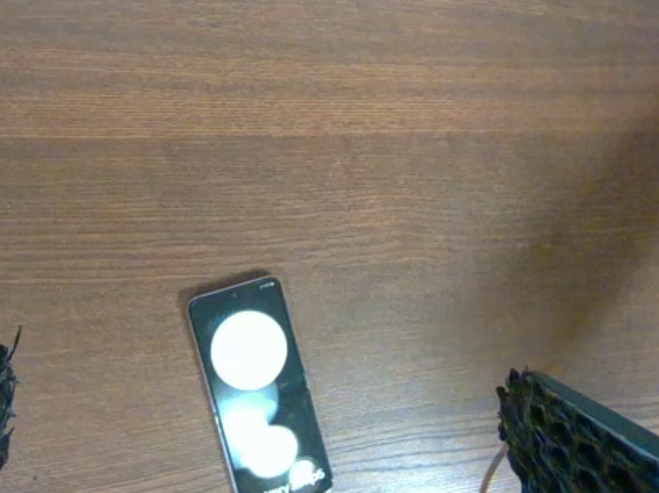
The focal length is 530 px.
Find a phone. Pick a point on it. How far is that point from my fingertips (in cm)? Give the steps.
Where the fingertips would meet: pixel (262, 395), depth ≈ 9.5 cm
Phone: pixel (240, 315), depth ≈ 39.1 cm
Forward = object depth − fingertip depth = 39.1 − 9.5 = 29.6 cm
Right of the fingertips ≈ -2.0 cm
Down from the fingertips ≈ 4.5 cm
Distance = √(forward² + right² + down²) = √(29.6² + (-2.0)² + 4.5²) = 30.0 cm
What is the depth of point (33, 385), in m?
0.356
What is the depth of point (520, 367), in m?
0.448
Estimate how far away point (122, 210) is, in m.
0.384
